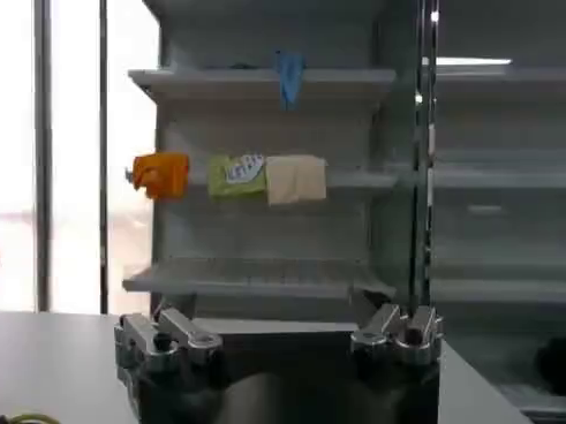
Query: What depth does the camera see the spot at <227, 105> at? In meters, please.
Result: roughly 1.60 meters
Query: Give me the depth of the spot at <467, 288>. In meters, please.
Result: roughly 1.26 meters
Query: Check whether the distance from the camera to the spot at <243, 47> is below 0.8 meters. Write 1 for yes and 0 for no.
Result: 0
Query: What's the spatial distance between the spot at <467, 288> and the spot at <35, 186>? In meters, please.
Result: roughly 2.00 meters
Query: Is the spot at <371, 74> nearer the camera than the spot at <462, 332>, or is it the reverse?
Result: the spot at <371, 74>
